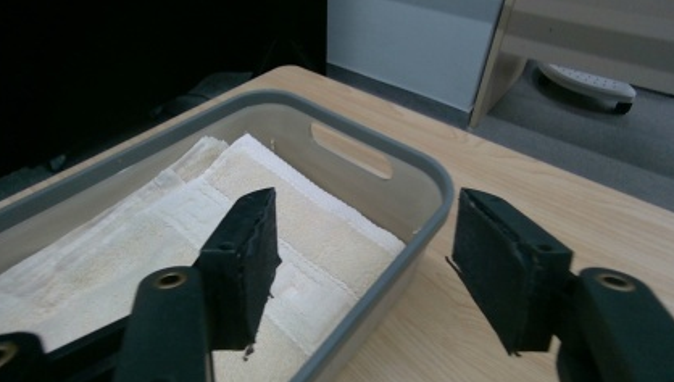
Euclidean distance the surface at (589, 47) to the surface at (308, 186) (mm): 1180
point-to-point distance the surface at (318, 166)–the surface at (631, 126) (mm): 1610
sensor-to-surface at (589, 47) distance (mm): 1041
the surface at (576, 78) distance from viewpoint (mm): 1465
which nearer the surface at (631, 126) or the surface at (255, 234): surface at (255, 234)
measured depth of the surface at (318, 166) (mm): 305
camera proximity the surface at (310, 58) vs the surface at (308, 186): surface at (308, 186)
range the surface at (310, 58) to the surface at (255, 234) (mm): 1252
